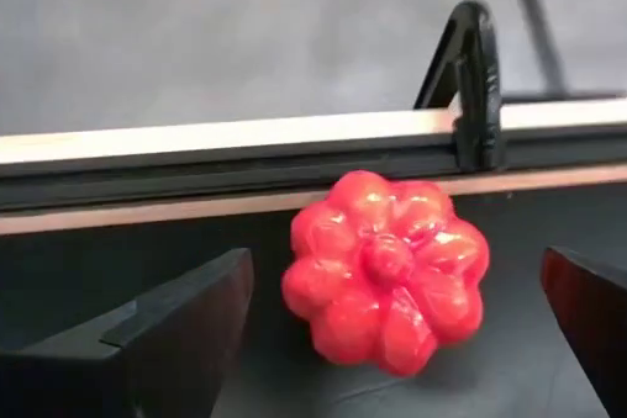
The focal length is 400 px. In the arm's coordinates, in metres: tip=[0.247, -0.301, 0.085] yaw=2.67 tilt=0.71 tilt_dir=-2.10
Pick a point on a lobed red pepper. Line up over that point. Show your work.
Lobed red pepper: pixel (382, 276)
Spot straight below the gripper: (391, 281)
Gap right in the image ≈ -0.004 m
Gap up in the image ≈ 0.001 m
Image right, in the arm's axes = (cos(yaw), sin(yaw)) = (cos(2.67), sin(2.67)) = (-0.891, 0.454)
Image up, in the arm's axes = (-sin(yaw), cos(yaw)) = (-0.454, -0.891)
Move = gap right × image right + gap up × image up = -0.004 × (-0.891, 0.454) + 0.001 × (-0.454, -0.891) = (0.003, -0.003) m
New position = tip + move = (0.247, -0.301) + (0.003, -0.003) = (0.250, -0.304) m
Distance to move = √(0.003² + (-0.003)²) = 0.004 m
Already lined up (within 0.02 m)? 0.004 < 0.02, so yes
